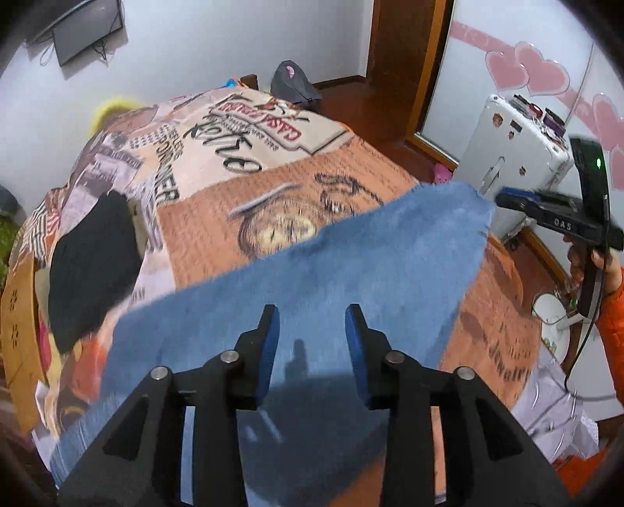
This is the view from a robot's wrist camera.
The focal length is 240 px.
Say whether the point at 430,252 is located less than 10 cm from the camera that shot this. nope
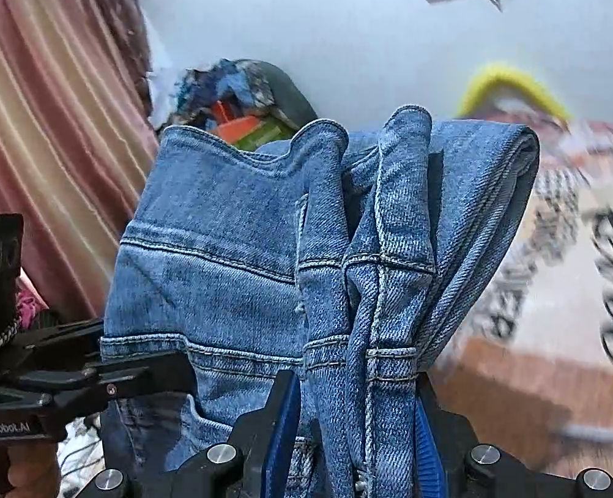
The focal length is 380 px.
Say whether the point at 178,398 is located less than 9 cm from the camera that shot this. nope
